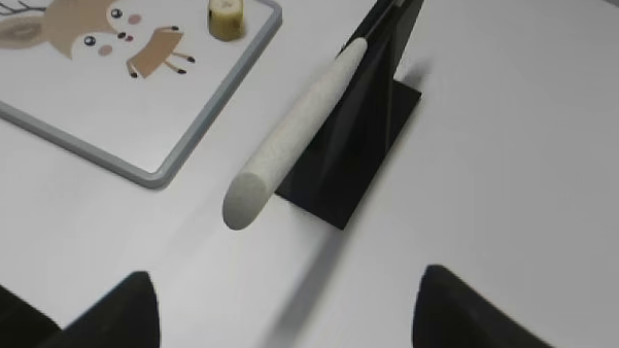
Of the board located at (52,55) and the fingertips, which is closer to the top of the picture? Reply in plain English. The board located at (52,55) is closer to the top edge than the fingertips.
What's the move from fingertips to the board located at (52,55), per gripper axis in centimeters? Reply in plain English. Roughly 19.0 centimetres left, 1.1 centimetres up and 33.8 centimetres forward.
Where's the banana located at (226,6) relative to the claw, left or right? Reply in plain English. Left.
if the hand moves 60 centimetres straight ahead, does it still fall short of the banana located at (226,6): No.
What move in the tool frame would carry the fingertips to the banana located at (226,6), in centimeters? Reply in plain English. Measured from the fingertips in the tool frame, the banana located at (226,6) lies 4.7 centimetres left, 4.7 centimetres up and 36.5 centimetres forward.
